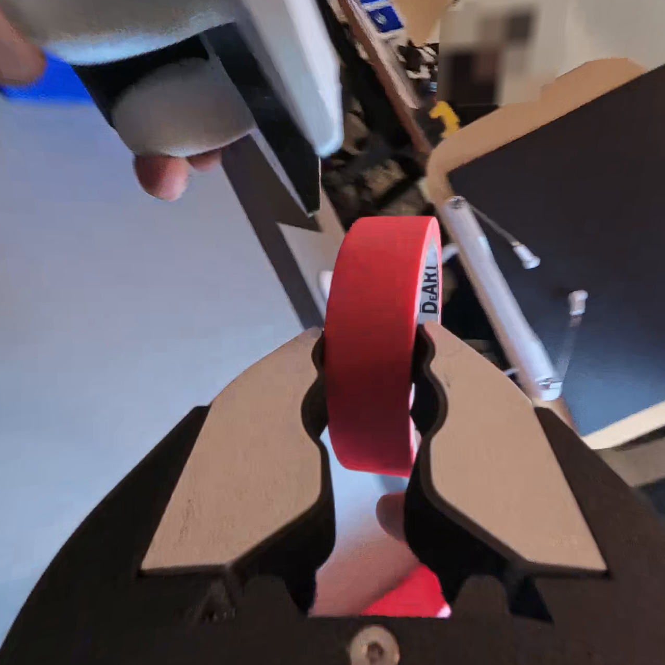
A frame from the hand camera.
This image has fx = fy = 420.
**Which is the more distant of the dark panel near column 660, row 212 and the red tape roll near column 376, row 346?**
The dark panel

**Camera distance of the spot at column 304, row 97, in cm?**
9.7 centimetres

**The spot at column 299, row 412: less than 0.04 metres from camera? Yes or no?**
No

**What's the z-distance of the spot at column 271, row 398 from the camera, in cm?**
9.7 centimetres

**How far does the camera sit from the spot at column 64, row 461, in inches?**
7.9 inches

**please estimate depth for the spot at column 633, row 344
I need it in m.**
0.355 metres

